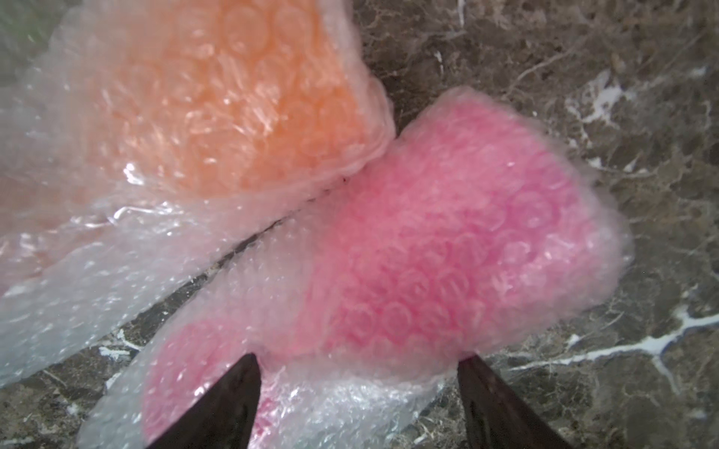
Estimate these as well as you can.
Input: What is the remaining forward travel for the fingers to reach the bubble wrap tube seen at (x=188, y=114)?
Output: 1.0 cm forward.
Input: With respect to the gripper, is the bubble wrap tube seen at (x=188, y=114) located on the left or on the right?
Output: Should be left.
